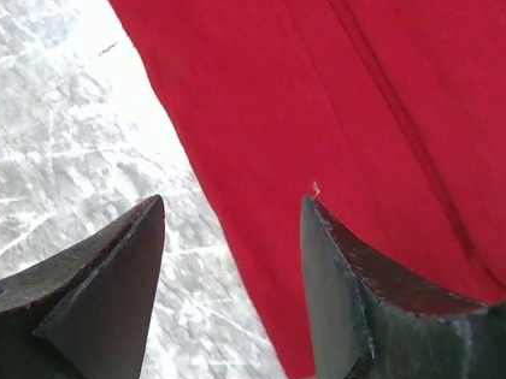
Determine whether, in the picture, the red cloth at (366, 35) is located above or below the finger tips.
In the picture, the red cloth at (366, 35) is above the finger tips.
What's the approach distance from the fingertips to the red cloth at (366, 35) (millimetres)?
Something like 147 mm.
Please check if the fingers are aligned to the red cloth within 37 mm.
No
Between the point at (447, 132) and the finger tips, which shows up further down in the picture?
In the picture, the finger tips appear further down.
